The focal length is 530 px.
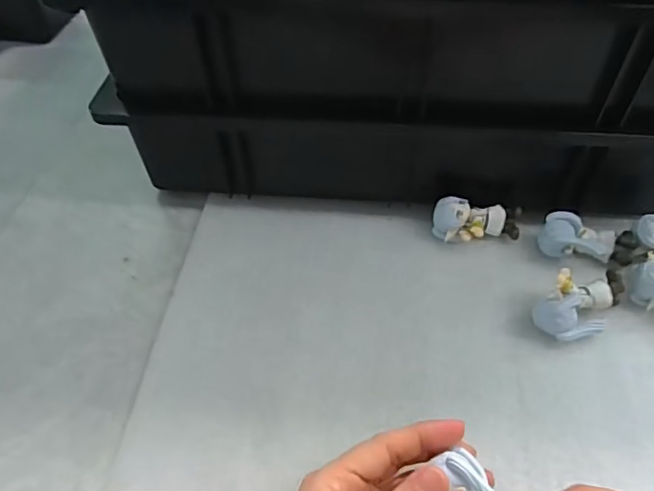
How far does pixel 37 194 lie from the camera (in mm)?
450

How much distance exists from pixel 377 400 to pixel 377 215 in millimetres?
156

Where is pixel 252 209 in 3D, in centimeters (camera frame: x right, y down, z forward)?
(-6.0, -2.9, 43.3)

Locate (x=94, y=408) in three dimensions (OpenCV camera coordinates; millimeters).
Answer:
(-145, 102, 334)

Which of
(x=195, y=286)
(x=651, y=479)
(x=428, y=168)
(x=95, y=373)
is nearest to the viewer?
(x=651, y=479)

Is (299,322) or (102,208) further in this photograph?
(102,208)

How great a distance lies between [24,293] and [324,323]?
0.224 meters

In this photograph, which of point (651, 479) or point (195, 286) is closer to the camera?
point (651, 479)

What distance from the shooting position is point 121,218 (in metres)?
0.438

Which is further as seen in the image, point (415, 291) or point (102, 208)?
point (102, 208)

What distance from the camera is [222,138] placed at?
0.382m

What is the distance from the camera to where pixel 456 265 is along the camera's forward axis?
0.392 m

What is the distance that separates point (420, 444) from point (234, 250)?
207mm

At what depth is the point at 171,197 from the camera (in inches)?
17.74

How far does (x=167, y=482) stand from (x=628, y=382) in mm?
285

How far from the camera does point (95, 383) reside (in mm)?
345

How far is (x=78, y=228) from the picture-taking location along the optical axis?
0.429m

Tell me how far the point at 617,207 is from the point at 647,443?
0.188 meters

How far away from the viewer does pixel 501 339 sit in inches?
13.95

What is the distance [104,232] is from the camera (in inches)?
16.86

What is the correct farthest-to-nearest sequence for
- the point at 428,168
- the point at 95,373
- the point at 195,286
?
the point at 428,168
the point at 195,286
the point at 95,373

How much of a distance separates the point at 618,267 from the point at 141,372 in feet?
1.123

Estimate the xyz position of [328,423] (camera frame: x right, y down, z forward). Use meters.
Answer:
(0.001, 0.107, 0.321)
